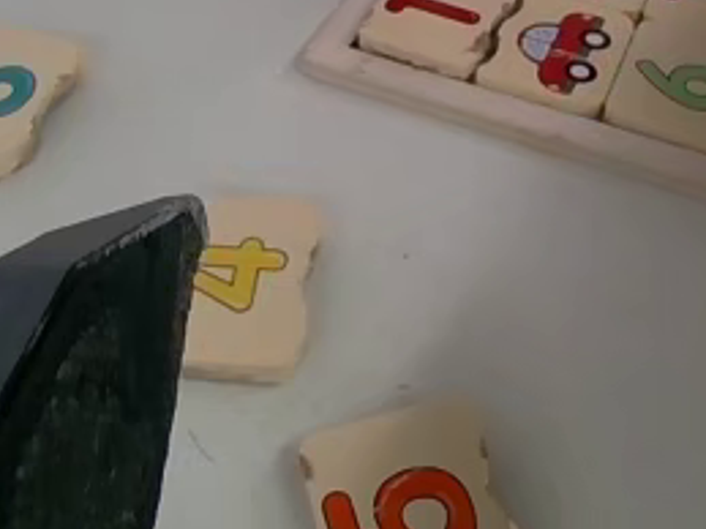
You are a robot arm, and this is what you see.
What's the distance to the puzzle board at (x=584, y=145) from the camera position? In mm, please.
216 mm
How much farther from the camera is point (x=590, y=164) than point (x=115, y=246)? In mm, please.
133 mm
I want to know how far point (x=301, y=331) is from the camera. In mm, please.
184 mm
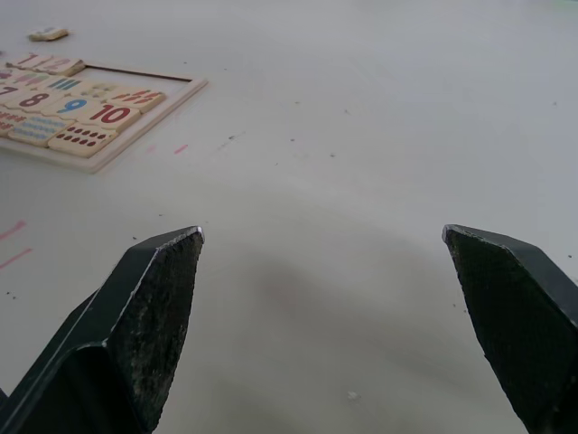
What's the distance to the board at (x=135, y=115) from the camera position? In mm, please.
240 mm
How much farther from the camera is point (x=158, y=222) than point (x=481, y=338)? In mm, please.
83 mm
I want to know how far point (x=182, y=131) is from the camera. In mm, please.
230 mm
